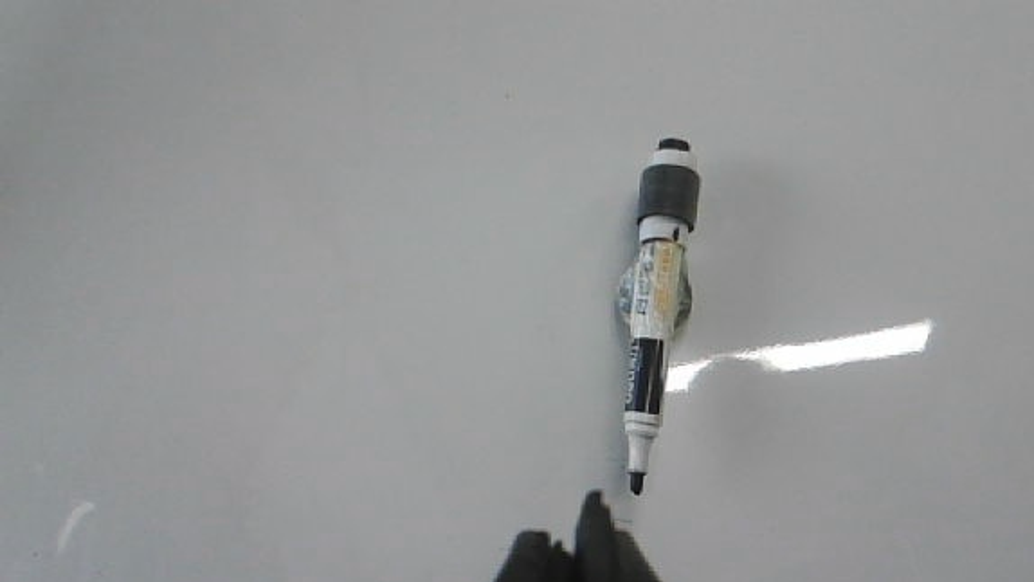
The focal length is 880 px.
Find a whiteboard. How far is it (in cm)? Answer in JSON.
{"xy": [272, 271], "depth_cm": 36.8}
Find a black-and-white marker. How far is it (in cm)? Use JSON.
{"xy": [653, 307], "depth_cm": 33.7}
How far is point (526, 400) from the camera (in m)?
0.361
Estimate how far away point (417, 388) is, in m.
0.362
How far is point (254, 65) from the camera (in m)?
0.379
